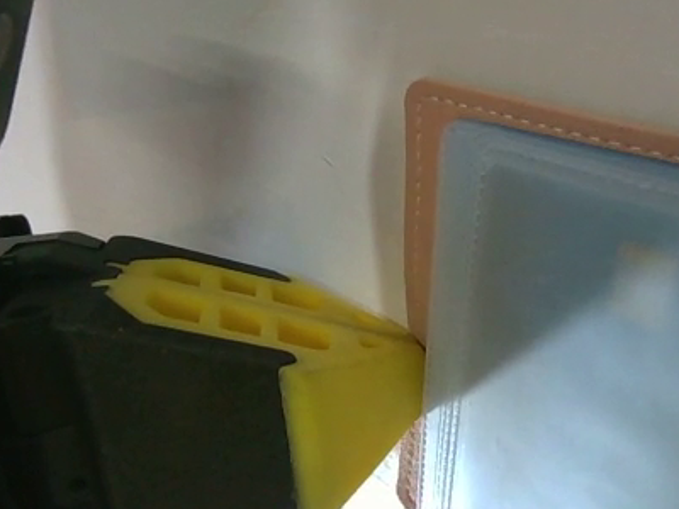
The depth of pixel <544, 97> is 0.104 metres.
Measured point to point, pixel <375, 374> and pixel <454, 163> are 0.041 metres apart.
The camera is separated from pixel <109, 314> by 0.112 metres.
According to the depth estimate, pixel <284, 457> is 0.114 metres from the camera.
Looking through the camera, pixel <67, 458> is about 0.113 metres away.
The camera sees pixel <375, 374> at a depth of 0.124 metres.
